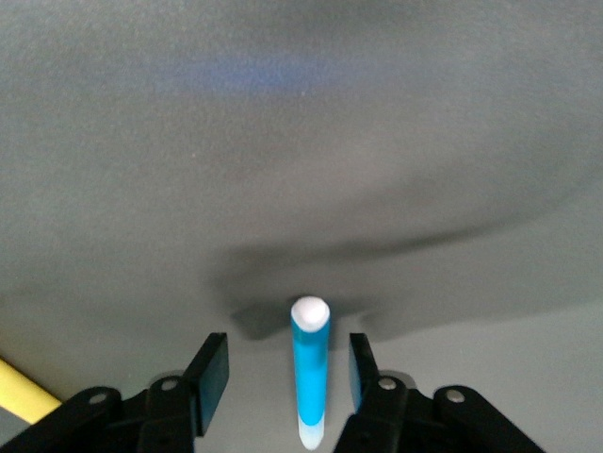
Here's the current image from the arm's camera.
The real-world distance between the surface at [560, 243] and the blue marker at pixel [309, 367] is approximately 105mm.
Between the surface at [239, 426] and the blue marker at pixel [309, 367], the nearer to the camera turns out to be the blue marker at pixel [309, 367].
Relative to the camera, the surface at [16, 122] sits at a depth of 96mm.
